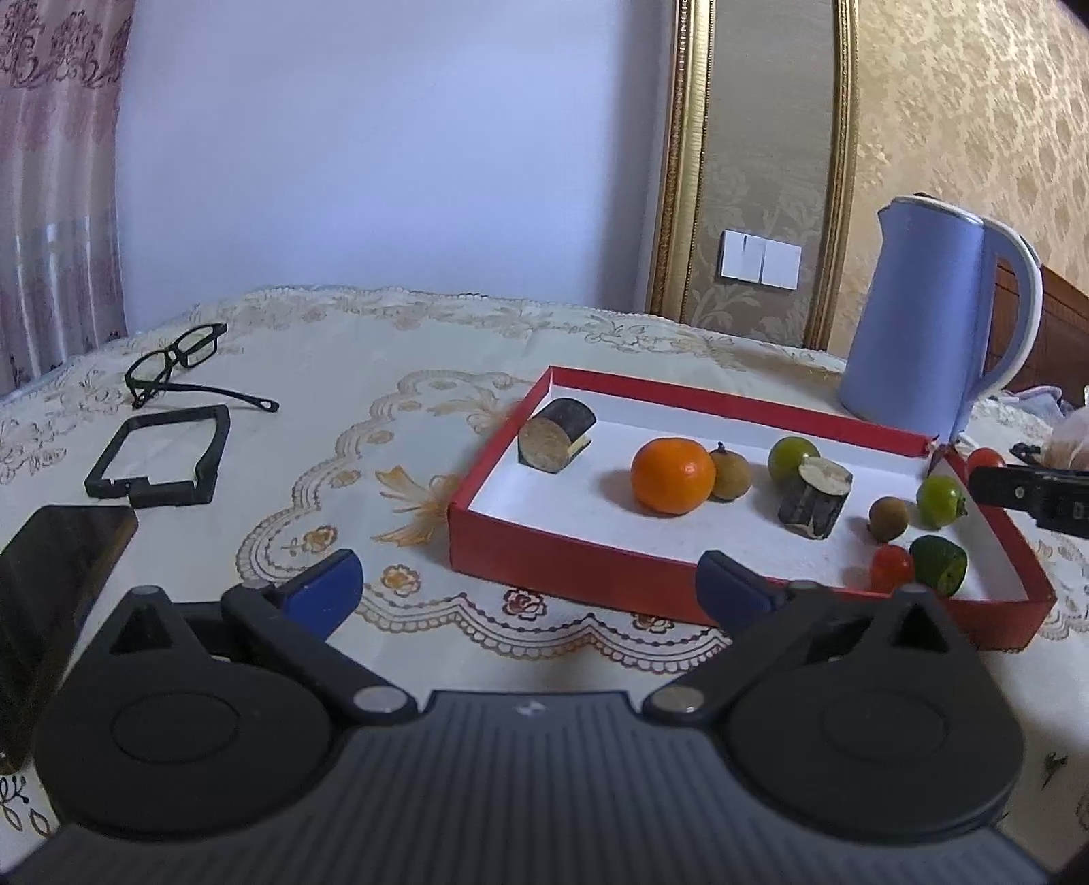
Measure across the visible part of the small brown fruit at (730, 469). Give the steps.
Real size ≈ 2.8 cm
Edges: (729, 502), (731, 451)
Apparent size = √((731 - 729)² + (502 - 451)²) = 51 px
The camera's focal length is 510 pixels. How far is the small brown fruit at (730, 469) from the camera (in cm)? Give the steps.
Distance = focal length · real size / apparent size = 510 · 2.8 / 51 = 28.0 cm
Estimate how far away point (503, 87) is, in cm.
80.0
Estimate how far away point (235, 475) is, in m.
0.257
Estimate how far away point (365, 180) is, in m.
0.866
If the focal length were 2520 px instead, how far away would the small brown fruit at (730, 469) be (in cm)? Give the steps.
Distance = focal length · real size / apparent size = 2520 · 2.8 / 51 = 138.4 cm
